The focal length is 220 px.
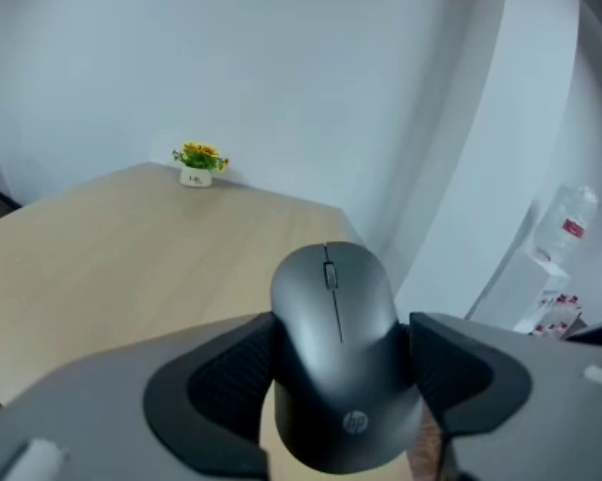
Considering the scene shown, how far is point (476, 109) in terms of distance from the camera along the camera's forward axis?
54.1cm

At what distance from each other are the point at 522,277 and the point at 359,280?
142.1 cm

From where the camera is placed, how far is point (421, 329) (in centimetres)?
7.4

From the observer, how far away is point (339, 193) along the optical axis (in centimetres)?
98.0

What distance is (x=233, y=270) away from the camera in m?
0.484

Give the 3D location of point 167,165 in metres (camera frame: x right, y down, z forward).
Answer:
(-0.655, -0.340, 0.961)

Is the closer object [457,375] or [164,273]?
[457,375]

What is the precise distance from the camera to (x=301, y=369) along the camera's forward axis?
86mm

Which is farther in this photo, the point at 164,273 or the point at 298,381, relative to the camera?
the point at 164,273

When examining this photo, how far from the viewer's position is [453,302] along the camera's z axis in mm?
984

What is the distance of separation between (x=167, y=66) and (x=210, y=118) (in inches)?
12.98

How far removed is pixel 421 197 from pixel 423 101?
0.448 meters

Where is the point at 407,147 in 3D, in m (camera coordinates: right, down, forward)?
(0.477, -0.427, 0.851)

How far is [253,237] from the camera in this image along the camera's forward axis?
62.5 cm

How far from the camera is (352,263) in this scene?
0.100 metres

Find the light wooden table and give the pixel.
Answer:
[99,267]

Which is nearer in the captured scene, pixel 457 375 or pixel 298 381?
pixel 457 375

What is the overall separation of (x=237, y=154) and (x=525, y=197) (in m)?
1.366

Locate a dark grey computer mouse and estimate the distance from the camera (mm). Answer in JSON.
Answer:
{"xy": [338, 356], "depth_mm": 82}
